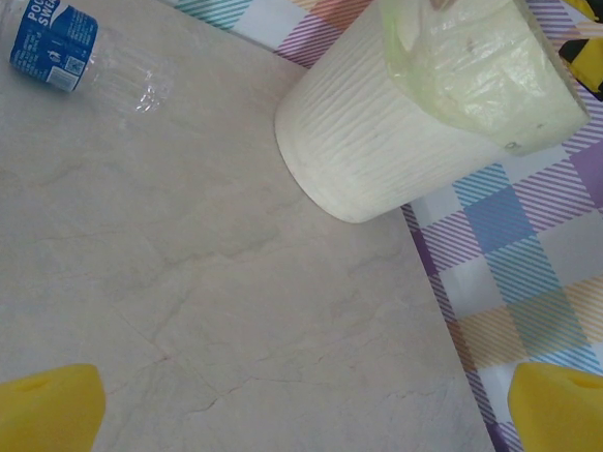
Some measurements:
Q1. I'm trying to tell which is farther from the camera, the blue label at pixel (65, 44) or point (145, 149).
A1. point (145, 149)

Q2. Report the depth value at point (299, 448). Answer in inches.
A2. 14.3 in

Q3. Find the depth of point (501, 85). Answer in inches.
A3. 14.3 in

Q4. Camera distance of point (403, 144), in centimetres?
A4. 43.6 cm

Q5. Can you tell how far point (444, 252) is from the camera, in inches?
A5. 28.8 in

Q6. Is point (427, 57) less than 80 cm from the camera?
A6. yes

